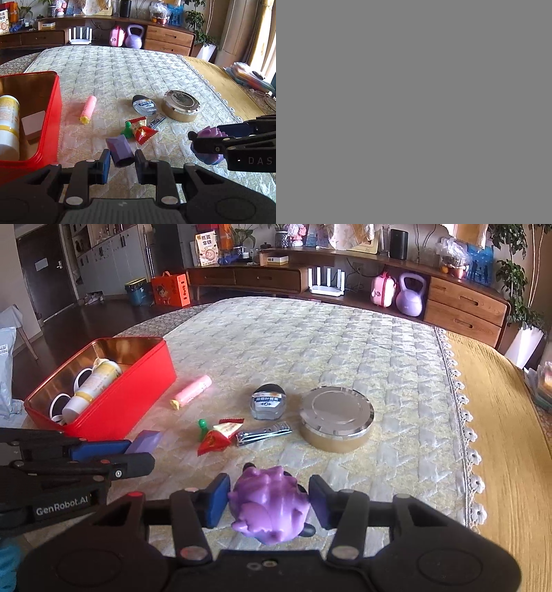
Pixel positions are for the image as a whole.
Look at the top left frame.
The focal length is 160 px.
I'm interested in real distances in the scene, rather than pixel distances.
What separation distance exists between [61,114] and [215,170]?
264mm

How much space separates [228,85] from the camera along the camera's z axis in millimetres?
502

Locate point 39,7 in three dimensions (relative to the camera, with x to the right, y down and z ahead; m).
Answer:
(-1.185, -1.330, 1.425)

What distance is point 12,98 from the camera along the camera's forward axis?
0.632ft

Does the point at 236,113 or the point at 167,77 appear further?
the point at 167,77

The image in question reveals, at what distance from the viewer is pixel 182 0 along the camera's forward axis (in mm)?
1412

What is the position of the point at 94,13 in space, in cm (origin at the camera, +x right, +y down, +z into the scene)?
(-45.3, -109.9, 151.3)

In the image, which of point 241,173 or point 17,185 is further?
point 241,173

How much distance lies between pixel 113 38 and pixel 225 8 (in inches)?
53.60

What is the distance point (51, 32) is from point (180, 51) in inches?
54.40

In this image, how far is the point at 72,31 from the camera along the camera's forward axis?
1.538 meters

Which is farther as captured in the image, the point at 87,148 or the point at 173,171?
the point at 87,148

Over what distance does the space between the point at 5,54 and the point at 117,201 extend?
2462 mm

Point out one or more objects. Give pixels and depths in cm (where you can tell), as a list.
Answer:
- small purple block [120,150]: 14.8 cm
- red snack packet [143,132]: 22.7 cm
- pink tube [87,108]: 25.4 cm
- toy [208,156]
- round metal tin [181,105]: 29.0 cm
- green pawn [127,129]: 23.9 cm

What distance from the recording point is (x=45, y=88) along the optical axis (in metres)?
0.252

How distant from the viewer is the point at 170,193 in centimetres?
6.5

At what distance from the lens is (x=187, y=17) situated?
5.180 ft

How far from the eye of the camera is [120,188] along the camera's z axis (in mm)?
174
